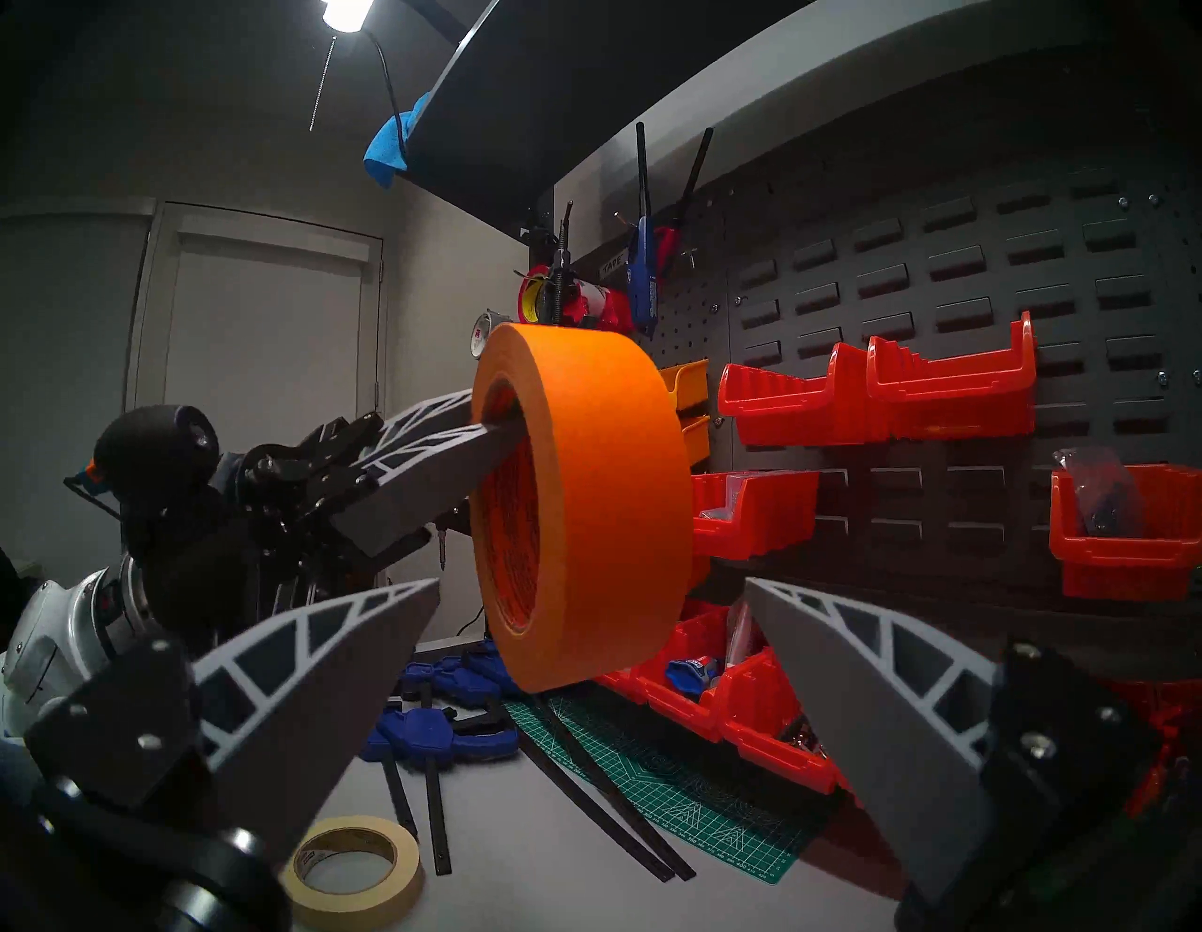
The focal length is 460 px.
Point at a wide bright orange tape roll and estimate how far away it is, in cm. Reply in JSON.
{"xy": [582, 522], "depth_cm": 10.7}
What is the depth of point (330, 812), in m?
0.367
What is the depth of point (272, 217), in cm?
187.8
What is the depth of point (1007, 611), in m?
0.336
